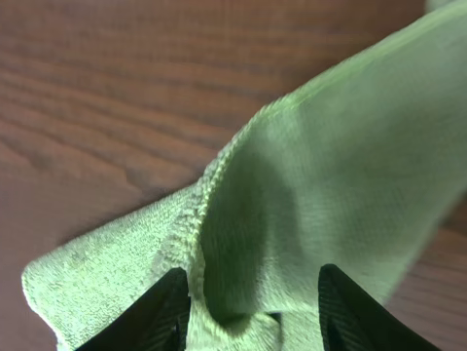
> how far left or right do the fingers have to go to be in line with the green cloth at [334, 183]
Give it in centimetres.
3.7 centimetres to the right or so.
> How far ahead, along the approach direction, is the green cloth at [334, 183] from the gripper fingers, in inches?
Approximately 2.0 inches.
